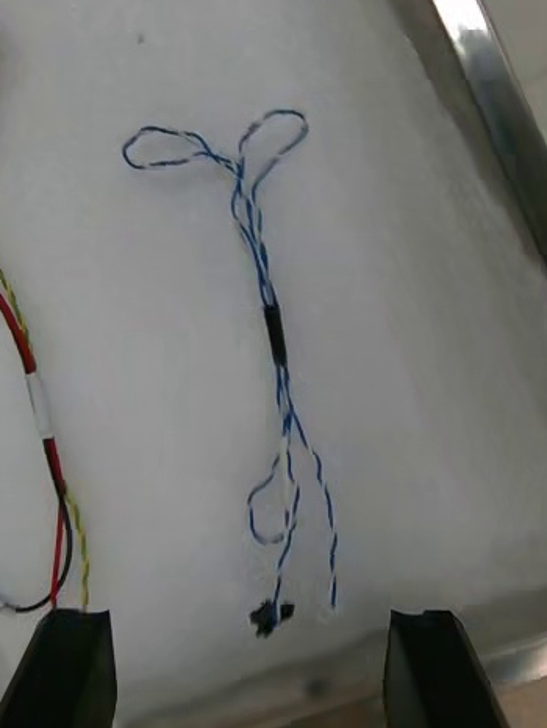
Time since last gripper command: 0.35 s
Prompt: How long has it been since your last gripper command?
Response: It has been 0.35 s since my last gripper command.

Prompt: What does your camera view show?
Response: A twisted wire bundle with a dark band around its middle lies on a pale, metal-rimmed surface, with part of another cable at the left and two dark gripper fingers at the bottom.

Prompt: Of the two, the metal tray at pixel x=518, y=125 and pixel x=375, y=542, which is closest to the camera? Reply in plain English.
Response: The metal tray at pixel x=518, y=125 is closer to the camera.

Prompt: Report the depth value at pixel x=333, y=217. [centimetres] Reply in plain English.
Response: It's roughly 19.3 cm from the lens.

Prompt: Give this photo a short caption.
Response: Twisted wires on a pale surface

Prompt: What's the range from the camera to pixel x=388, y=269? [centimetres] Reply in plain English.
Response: Roughly 19.4 cm.

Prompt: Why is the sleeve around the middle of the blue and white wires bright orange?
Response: The sleeve around the middle of those wires is black, not orange.

